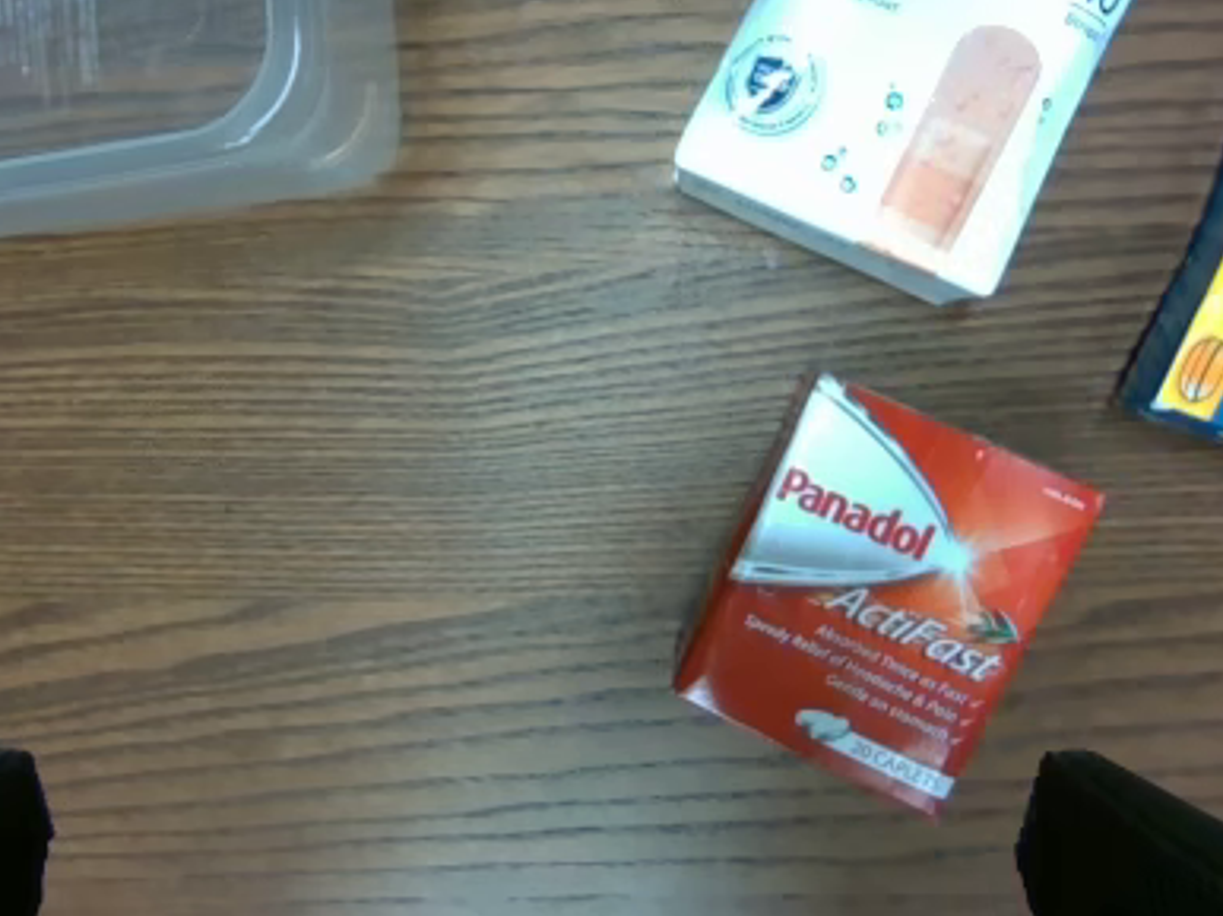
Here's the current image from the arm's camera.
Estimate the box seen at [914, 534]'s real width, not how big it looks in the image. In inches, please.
3
